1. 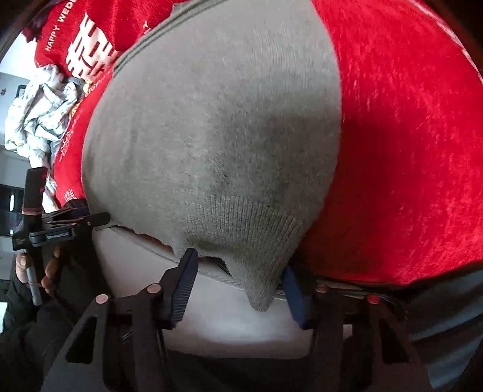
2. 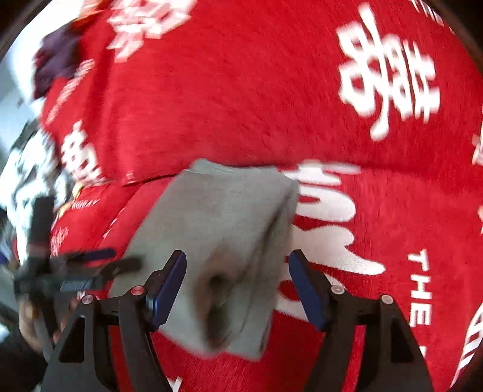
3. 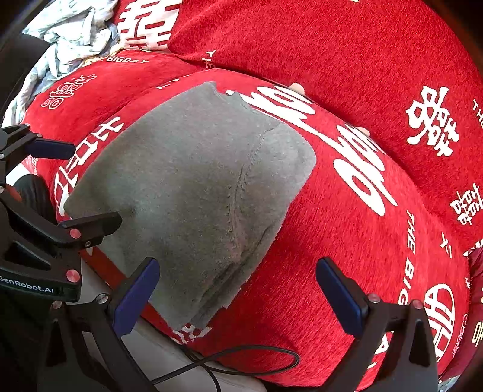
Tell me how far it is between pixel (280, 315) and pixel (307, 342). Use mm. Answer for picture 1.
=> 34 mm
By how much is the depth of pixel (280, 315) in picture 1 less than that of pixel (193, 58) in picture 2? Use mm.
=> 93 mm
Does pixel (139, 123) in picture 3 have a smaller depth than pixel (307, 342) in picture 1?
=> No
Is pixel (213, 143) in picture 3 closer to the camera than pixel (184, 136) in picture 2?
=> Yes
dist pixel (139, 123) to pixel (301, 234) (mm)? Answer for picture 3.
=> 225 mm
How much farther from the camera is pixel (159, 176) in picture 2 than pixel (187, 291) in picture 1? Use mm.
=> 341 mm
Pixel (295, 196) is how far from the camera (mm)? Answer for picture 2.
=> 263 mm
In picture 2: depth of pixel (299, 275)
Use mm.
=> 95 mm
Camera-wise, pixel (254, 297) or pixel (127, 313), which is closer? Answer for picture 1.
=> Pixel (127, 313)
